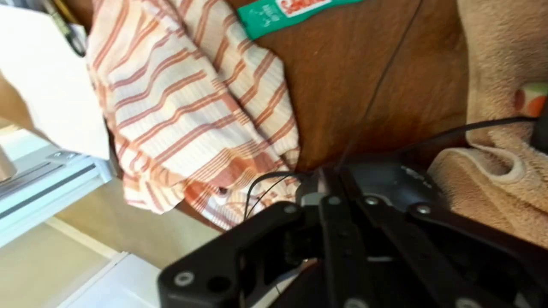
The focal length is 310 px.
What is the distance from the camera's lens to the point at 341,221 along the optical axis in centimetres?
10.6

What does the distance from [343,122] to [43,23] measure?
422 mm

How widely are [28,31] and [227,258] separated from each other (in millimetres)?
527

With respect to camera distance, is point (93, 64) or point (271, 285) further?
point (93, 64)

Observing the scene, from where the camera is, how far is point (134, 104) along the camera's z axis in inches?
14.27

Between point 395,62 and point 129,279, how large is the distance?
301.8 cm

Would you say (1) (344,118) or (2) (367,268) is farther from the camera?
(1) (344,118)

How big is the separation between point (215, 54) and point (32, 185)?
360mm

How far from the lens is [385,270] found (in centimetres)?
9.2

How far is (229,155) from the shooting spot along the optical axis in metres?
0.35

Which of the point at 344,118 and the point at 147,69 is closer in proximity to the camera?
the point at 344,118

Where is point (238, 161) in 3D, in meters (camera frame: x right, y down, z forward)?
(-0.044, 0.007, 0.361)

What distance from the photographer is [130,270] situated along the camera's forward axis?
278.4cm

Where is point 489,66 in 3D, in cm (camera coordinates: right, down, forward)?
(15.5, -6.4, 22.8)

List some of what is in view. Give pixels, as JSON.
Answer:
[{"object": "thin dark strand", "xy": [383, 76]}]

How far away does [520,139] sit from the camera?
0.23 m

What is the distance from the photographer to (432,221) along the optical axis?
0.370 ft

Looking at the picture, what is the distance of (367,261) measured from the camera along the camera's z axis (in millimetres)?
87
